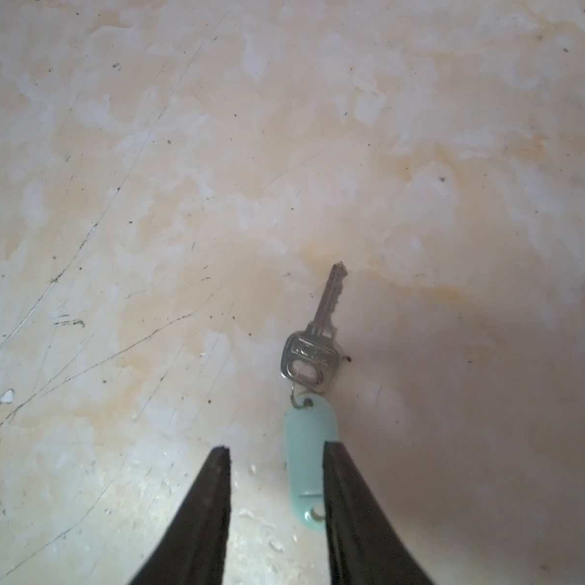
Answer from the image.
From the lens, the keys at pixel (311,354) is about 14 centimeters away.
